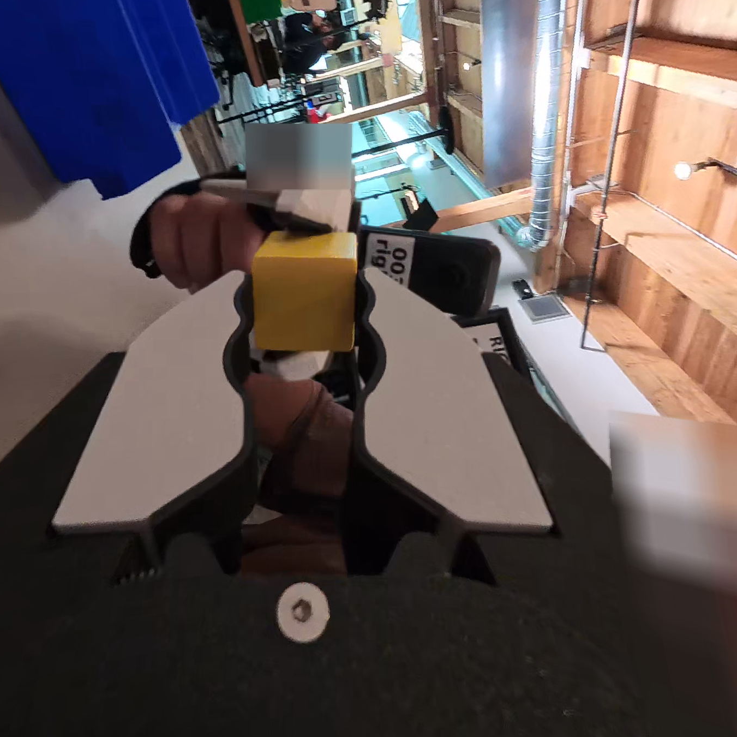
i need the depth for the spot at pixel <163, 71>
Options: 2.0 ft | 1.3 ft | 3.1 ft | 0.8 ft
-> 1.3 ft
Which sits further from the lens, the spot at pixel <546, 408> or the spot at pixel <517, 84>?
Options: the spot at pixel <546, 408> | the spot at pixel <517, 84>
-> the spot at pixel <517, 84>
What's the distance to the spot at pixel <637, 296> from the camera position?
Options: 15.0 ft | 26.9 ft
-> 15.0 ft
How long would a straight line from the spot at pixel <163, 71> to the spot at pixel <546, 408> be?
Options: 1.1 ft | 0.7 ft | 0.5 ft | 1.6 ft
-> 1.6 ft
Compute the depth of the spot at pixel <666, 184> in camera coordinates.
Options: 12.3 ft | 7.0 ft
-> 12.3 ft
